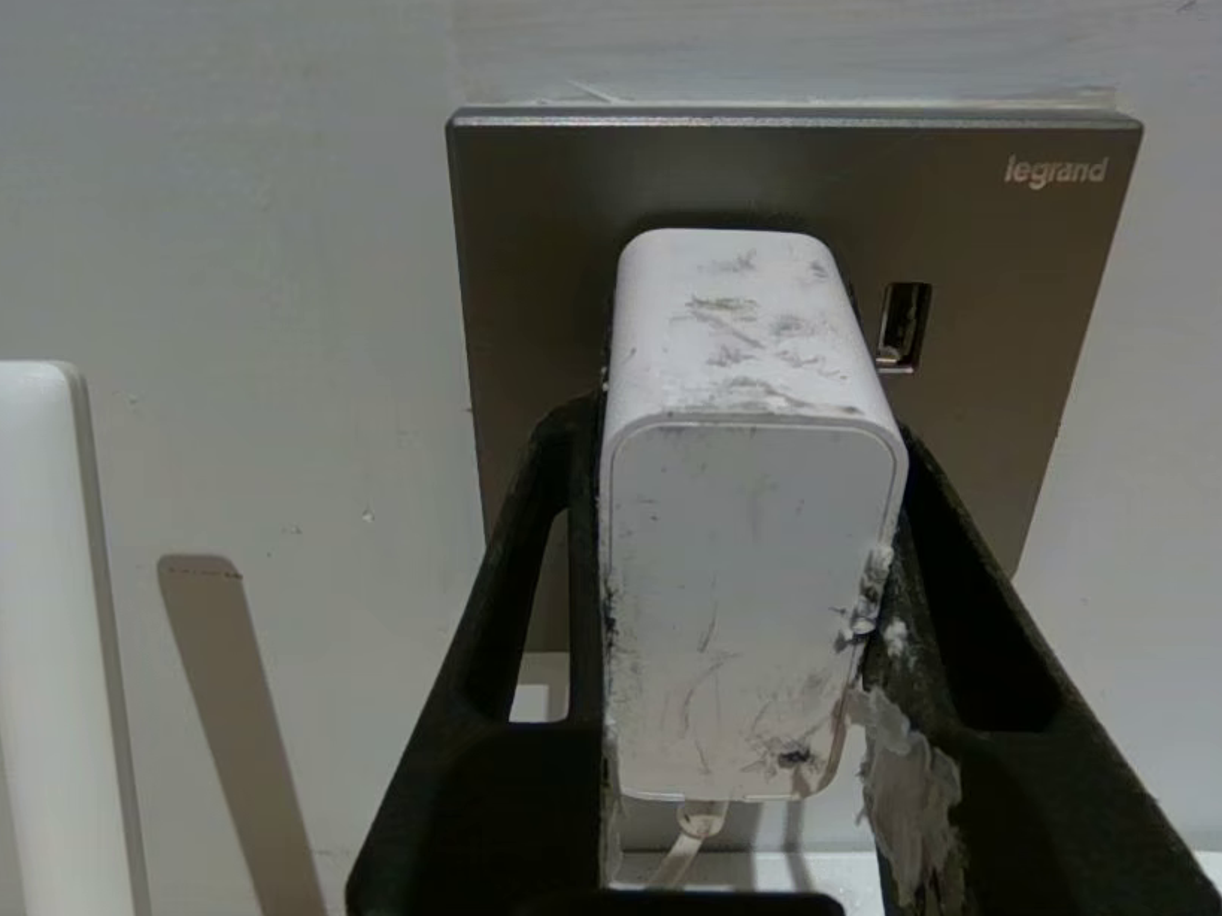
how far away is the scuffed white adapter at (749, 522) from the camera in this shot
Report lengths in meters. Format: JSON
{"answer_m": 0.101}

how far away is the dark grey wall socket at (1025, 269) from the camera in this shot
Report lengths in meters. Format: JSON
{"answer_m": 0.135}

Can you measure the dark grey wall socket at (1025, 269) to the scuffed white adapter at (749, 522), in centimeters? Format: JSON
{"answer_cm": 6.4}

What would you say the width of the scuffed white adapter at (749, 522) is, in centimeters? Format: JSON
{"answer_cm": 3.1}

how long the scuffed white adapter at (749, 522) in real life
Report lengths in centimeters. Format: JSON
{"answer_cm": 7.3}

